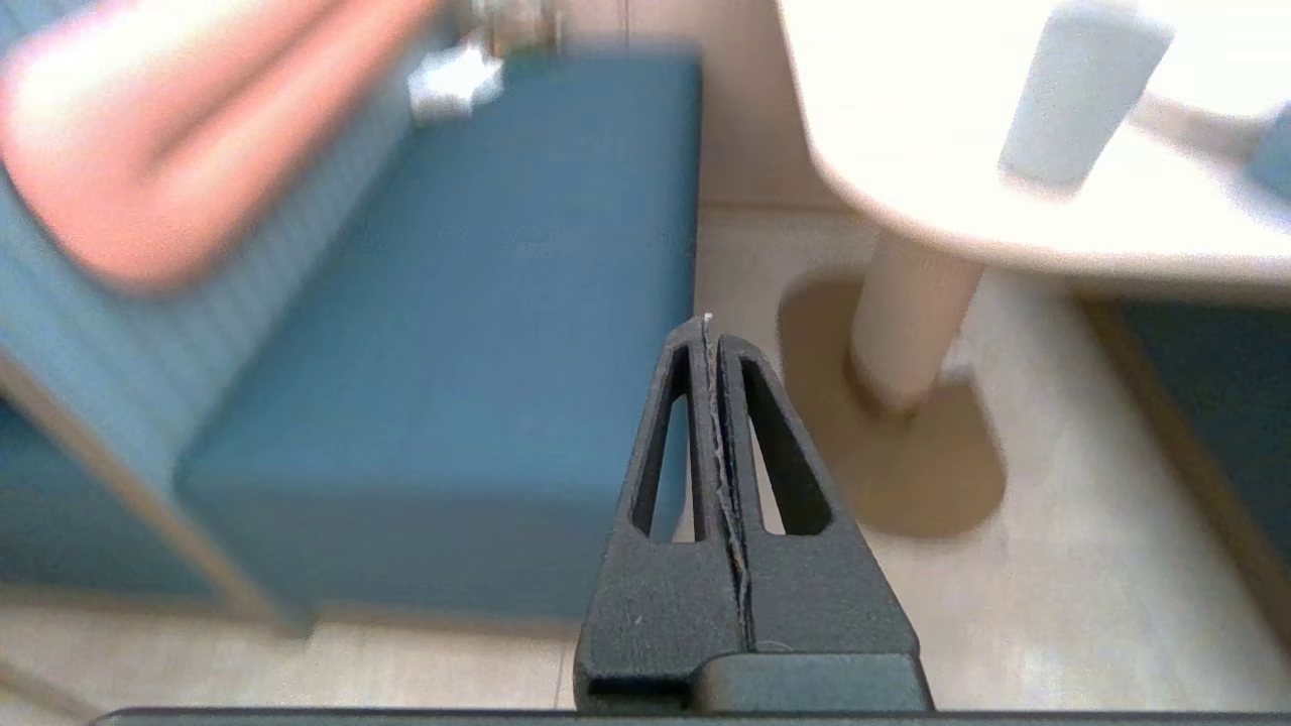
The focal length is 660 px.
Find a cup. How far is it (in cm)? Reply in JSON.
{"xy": [1082, 92], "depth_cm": 42.2}
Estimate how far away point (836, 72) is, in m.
0.626
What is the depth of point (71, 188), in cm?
51.7
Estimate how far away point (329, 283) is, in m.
0.861
